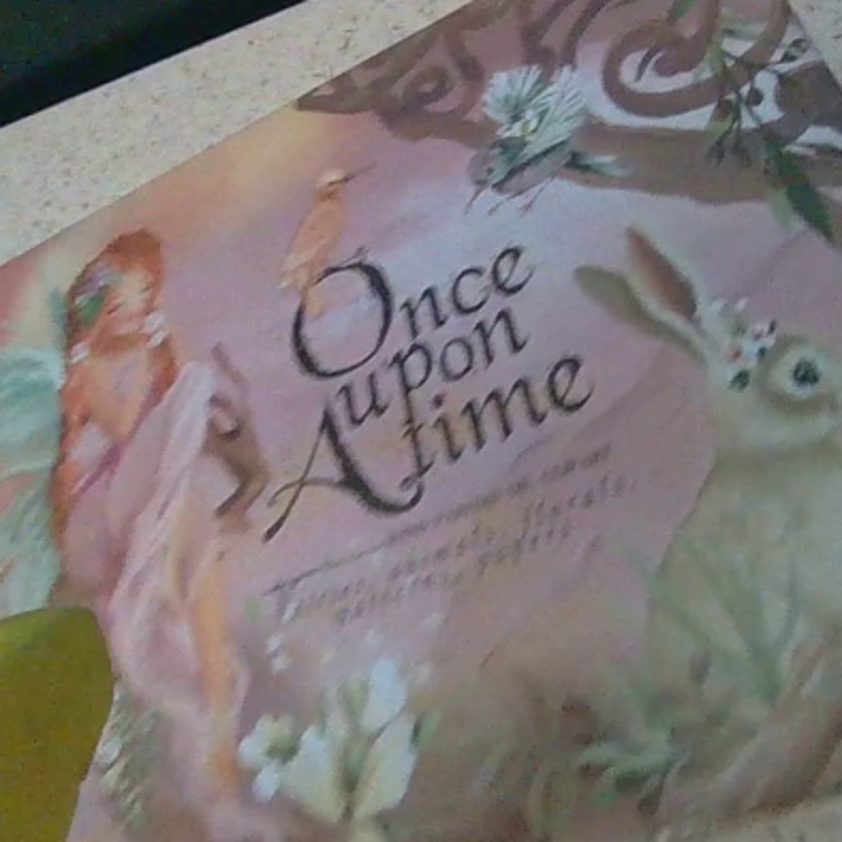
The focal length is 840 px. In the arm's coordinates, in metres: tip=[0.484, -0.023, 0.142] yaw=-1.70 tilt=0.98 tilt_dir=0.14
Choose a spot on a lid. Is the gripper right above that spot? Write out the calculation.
Lid: at (505, 394)
Spot straight below the gripper: (627, 677)
Error right in the image ~ -0.020 m
Error up in the image ~ 0.051 m
Image right, in the arm's axes = (cos(yaw), sin(yaw)) = (cos(-1.70), sin(-1.70)) = (-0.129, -0.992)
Image up, in the arm's axes = (-sin(yaw), cos(yaw)) = (0.992, -0.129)
Move = error right * image right + error up * image up = -0.020 * (-0.129, -0.992) + 0.051 * (0.992, -0.129) = (0.053, 0.013) m
Goal = tip + move = (0.484, -0.023) + (0.053, 0.013) = (0.537, -0.010) m
Distance to move = sqrt(0.053**2 + 0.013**2) = 0.055 m
Lined up (within 0.02 m)? 0.055 >= 0.02, so no
